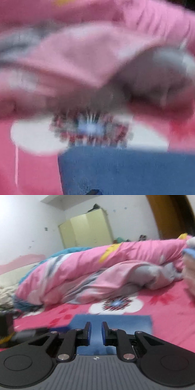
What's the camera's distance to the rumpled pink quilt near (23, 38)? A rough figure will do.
Approximately 17 in.

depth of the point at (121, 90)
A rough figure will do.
Approximately 21 in.

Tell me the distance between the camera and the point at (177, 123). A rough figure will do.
Approximately 20 in.

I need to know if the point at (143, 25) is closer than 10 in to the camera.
No.

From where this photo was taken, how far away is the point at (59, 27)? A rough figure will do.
Approximately 19 in.

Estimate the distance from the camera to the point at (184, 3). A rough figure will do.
Approximately 95 in.

